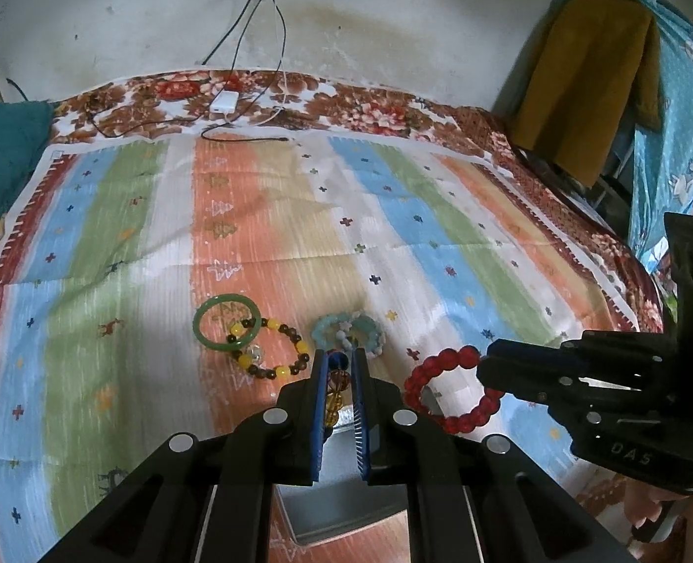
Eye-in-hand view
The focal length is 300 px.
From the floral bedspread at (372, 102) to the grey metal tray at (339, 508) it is 41 inches.
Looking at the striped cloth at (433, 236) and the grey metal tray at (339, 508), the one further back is the striped cloth.
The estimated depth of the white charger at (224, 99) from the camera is 27 inches.
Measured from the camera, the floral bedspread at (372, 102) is 35 inches away.
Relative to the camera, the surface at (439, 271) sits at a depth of 18 inches.
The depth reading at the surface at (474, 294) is 18 inches.
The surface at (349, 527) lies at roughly 7 inches from the camera.
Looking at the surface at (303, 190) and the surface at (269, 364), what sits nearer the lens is the surface at (269, 364).
